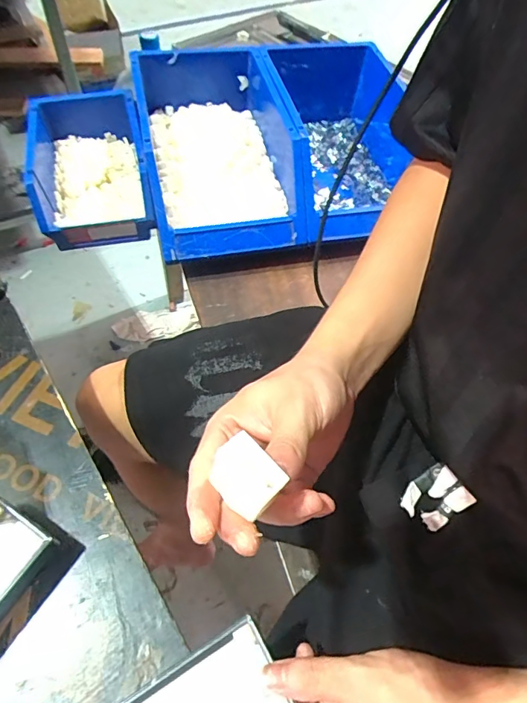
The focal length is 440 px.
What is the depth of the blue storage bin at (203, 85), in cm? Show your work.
Edges: (207, 49), (240, 253)
True size ≈ 31.6 cm
Size in the image = √((240 - 207)² + (253 - 49)²) = 207 px
Depth = focal length × true size / size in the image = 440 × 31.6 / 207 = 67.2 cm
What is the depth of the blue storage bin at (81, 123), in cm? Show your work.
Edges: (89, 93), (89, 247)
True size ≈ 22.5 cm
Size in the image = 247 - 93 = 154 px
Depth = focal length × true size / size in the image = 440 × 22.5 / 154 = 64.3 cm
